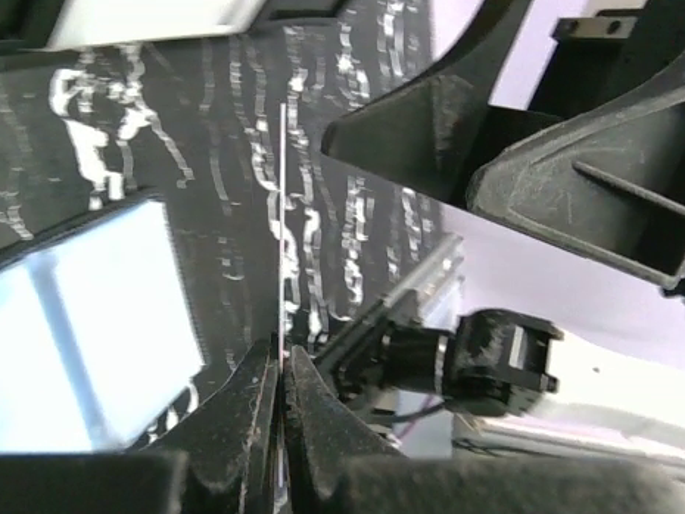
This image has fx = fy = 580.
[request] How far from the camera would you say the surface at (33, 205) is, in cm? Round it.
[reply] About 22 centimeters.
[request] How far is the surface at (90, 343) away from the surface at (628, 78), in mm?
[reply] About 238 millimeters.
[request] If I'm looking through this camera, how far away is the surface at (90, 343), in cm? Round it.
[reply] About 23 centimeters.
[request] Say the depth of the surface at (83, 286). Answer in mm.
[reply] About 231 millimeters.
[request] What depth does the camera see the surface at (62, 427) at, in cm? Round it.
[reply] About 22 centimeters.
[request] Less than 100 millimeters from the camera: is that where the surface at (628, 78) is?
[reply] Nope.
